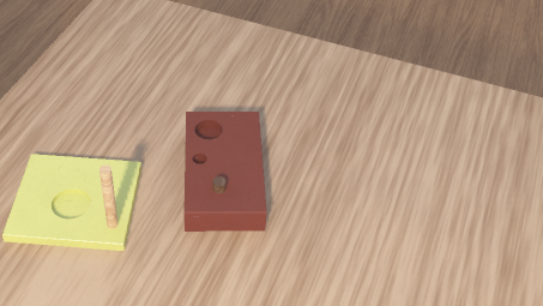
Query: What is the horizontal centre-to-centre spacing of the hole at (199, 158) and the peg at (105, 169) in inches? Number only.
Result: 4
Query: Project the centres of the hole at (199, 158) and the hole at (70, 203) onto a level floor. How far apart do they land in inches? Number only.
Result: 4
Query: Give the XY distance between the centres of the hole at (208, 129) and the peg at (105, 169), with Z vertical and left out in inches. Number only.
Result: 5
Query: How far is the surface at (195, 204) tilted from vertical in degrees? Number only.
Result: 90
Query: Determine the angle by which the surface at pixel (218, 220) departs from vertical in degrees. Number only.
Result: 0
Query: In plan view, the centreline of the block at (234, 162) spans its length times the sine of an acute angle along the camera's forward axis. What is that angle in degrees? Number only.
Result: 86
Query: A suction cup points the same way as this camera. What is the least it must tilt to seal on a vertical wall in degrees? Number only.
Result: 46
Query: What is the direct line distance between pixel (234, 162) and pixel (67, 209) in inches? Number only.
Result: 6
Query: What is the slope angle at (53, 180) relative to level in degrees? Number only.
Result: 0
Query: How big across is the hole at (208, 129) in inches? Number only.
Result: 1
